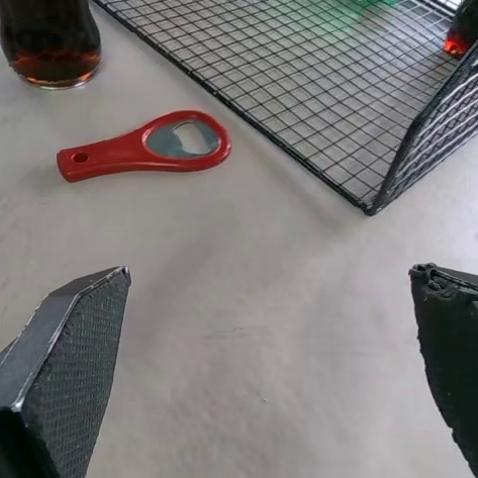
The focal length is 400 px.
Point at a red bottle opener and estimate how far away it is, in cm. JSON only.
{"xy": [152, 147], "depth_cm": 20.5}
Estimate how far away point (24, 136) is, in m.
0.203
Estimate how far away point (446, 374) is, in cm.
8.0
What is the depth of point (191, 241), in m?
0.177
